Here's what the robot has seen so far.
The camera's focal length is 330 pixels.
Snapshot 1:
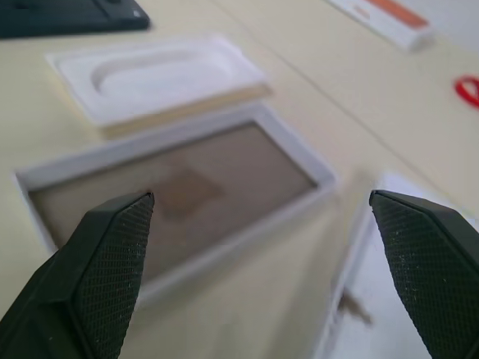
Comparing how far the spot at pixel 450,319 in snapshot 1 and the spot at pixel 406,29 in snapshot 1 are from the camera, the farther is the spot at pixel 406,29 in snapshot 1.
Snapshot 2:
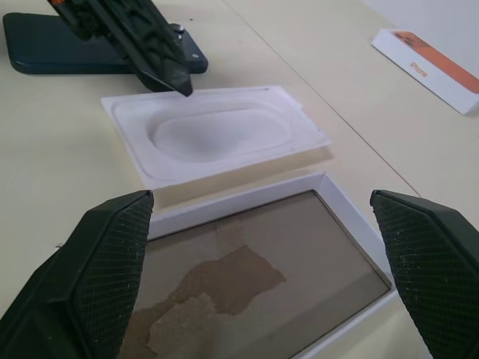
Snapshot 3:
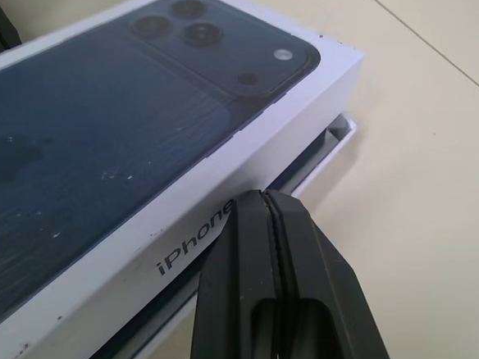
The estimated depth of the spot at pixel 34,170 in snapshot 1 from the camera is 18.2 cm.
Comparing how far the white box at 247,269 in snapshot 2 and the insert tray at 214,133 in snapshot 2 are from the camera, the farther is the insert tray.
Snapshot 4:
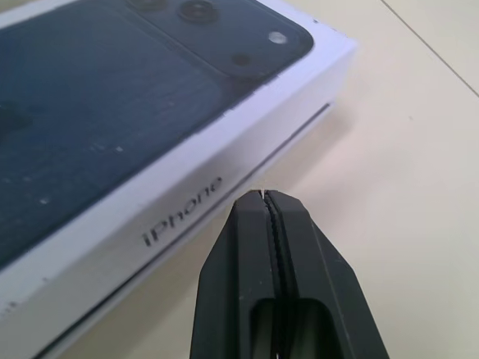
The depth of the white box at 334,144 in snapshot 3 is 13.8 cm.
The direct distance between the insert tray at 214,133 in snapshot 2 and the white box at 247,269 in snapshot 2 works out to 11.4 cm.
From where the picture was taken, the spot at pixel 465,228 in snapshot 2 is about 7.0 cm away.
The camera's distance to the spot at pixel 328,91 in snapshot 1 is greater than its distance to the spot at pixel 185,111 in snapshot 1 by 7.9 cm.
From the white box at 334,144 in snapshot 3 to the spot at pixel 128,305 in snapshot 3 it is 10.0 cm.
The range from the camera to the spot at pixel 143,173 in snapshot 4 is 8.7 cm.
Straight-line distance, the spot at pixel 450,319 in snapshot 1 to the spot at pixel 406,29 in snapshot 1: 51.2 cm.
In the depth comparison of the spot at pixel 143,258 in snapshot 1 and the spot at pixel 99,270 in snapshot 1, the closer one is the spot at pixel 99,270 in snapshot 1.
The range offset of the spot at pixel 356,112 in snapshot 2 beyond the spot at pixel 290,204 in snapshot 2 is 12.1 cm.
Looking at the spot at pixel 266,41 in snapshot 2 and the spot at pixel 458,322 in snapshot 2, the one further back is the spot at pixel 266,41 in snapshot 2.
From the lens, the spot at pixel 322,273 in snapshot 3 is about 6.1 cm away.
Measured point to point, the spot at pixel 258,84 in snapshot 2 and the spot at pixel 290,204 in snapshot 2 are 15.3 cm apart.
